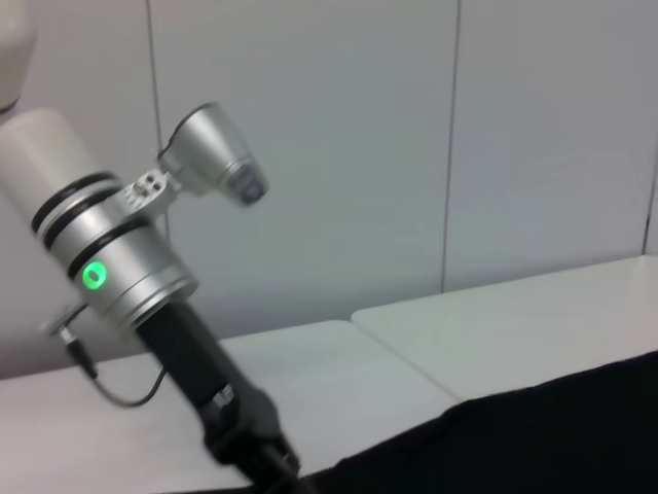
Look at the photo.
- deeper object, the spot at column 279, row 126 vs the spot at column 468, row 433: the spot at column 279, row 126
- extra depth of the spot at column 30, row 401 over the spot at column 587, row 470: 0.113 meters
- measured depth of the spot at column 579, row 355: 0.697 meters
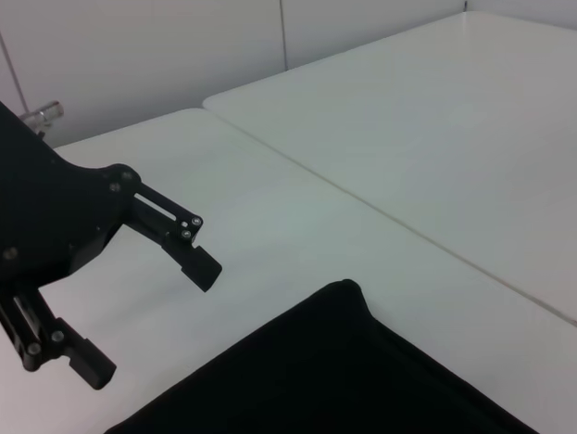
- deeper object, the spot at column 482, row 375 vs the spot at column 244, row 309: the spot at column 244, row 309
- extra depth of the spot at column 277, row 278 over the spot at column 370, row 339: 0.071 meters
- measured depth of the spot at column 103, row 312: 0.449 meters
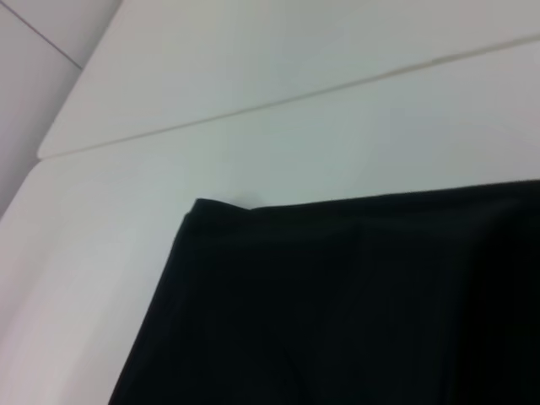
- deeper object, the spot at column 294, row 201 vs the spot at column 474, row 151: the spot at column 294, row 201
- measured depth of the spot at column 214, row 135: 0.456 meters
